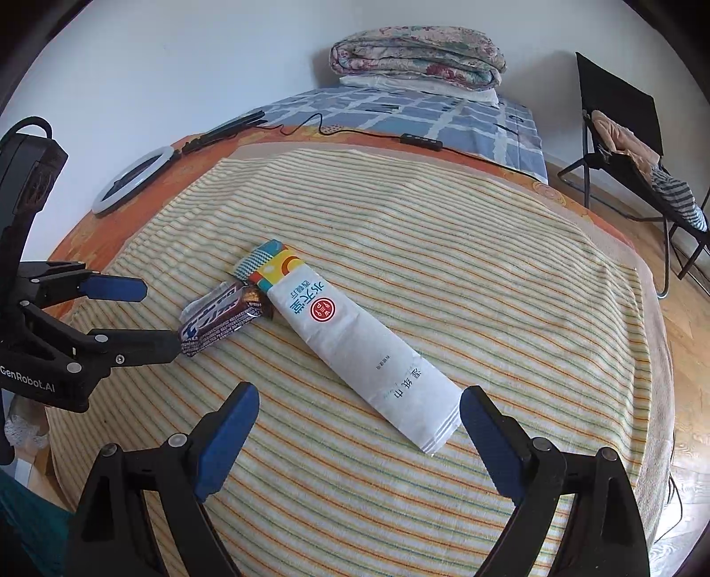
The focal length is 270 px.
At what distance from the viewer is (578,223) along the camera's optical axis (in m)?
0.232

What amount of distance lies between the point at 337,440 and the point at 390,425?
0.029 metres

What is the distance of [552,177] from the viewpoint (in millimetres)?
1012

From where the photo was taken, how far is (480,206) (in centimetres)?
24.0

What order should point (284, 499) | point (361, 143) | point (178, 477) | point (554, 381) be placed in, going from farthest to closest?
point (361, 143), point (554, 381), point (284, 499), point (178, 477)

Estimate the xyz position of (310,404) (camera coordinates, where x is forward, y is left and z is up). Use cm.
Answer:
(14.6, 2.6, -5.4)

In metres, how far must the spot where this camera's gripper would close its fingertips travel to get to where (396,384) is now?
0.022

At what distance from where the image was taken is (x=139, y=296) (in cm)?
16.5

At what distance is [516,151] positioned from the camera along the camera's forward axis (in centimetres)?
43.9

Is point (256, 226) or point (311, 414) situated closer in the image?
point (311, 414)

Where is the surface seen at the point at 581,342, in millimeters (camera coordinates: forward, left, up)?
(154, -171, -25)

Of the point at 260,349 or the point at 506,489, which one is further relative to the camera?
the point at 260,349

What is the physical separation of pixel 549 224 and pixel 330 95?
94.6 centimetres

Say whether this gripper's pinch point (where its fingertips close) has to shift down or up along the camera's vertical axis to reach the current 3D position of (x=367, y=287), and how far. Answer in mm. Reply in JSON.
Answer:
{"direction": "up", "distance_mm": 51}

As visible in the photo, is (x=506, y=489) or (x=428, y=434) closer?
(x=506, y=489)

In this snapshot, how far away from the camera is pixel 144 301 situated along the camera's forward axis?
19.5cm

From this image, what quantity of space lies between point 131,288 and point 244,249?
0.105 m

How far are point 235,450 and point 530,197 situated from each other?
0.338m

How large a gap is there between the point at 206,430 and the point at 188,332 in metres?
0.113

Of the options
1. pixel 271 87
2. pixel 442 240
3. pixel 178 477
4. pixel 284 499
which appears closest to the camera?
pixel 178 477

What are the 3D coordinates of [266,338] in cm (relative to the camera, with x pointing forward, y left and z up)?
(17.1, 5.9, -1.9)

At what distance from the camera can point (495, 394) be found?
0.469 feet

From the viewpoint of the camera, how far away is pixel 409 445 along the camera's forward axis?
13.1 cm

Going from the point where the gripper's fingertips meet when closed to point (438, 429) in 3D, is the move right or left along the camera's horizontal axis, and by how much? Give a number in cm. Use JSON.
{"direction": "right", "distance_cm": 4.1}

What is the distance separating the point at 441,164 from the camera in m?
0.284

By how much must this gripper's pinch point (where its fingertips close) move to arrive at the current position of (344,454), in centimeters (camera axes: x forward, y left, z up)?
(0.1, 0.8, -4.0)

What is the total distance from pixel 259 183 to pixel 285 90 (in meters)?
1.013
